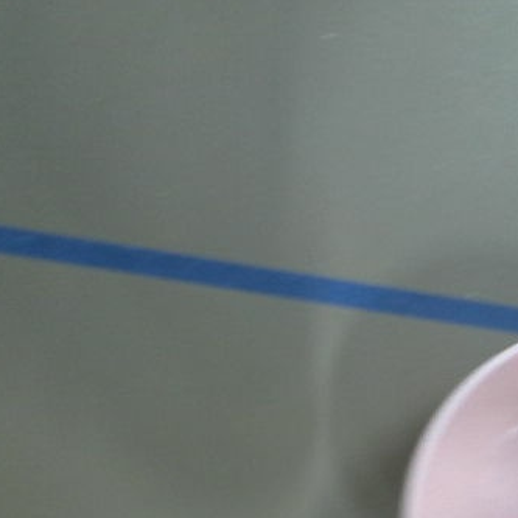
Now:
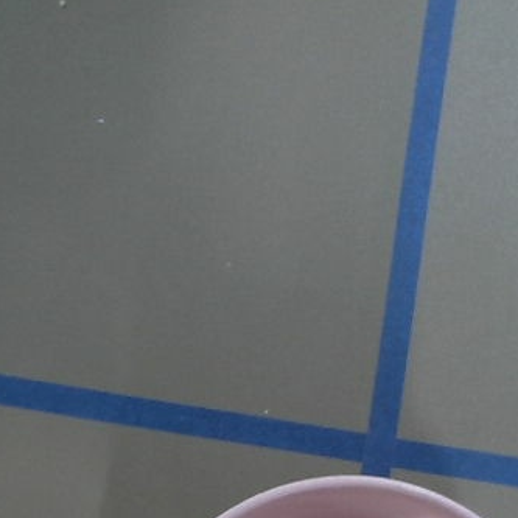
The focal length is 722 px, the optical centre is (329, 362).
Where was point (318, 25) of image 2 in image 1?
out of view
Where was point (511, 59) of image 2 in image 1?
out of view
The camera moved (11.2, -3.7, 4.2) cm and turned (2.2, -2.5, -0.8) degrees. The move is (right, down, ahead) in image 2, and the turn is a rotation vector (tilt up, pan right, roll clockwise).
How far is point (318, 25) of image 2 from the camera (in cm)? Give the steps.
Same point in image 1: out of view, so can't triangulate
Estimated depth: about 24.7 cm
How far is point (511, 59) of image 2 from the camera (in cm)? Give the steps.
Same point in image 1: out of view, so can't triangulate
Estimated depth: about 24.8 cm
